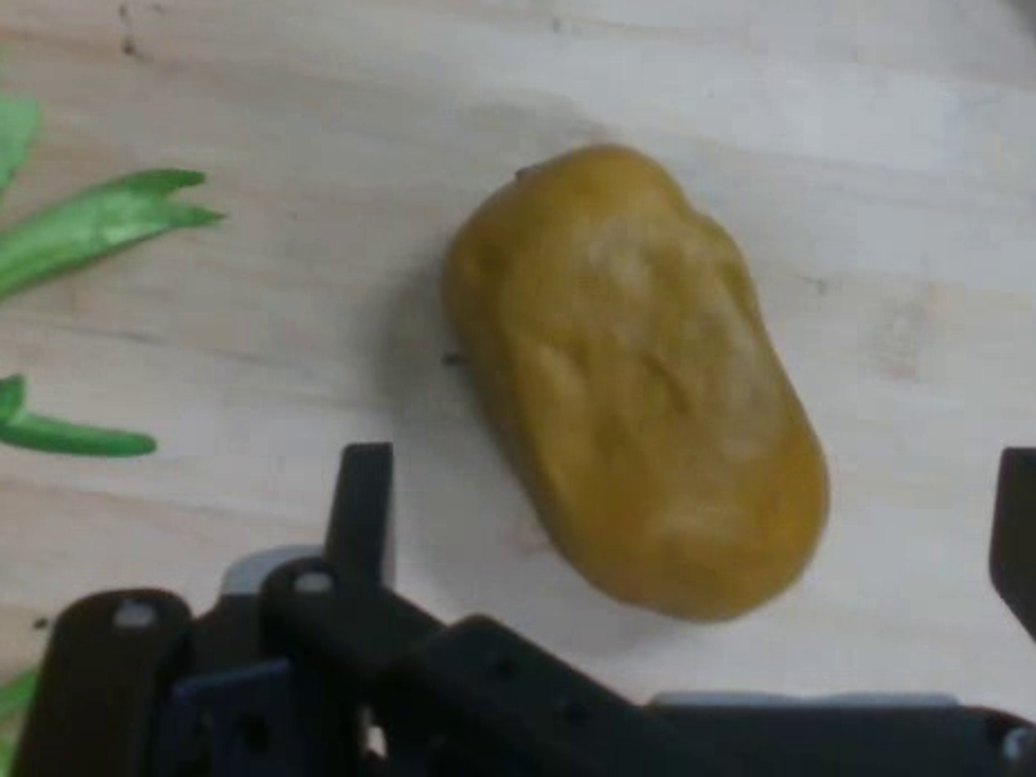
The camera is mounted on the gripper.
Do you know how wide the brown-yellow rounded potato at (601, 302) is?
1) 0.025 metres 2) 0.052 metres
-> 2) 0.052 metres
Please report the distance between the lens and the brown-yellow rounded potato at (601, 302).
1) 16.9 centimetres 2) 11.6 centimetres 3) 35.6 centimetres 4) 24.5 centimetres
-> 4) 24.5 centimetres
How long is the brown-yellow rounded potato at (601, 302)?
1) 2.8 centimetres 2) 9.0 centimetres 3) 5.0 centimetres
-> 2) 9.0 centimetres
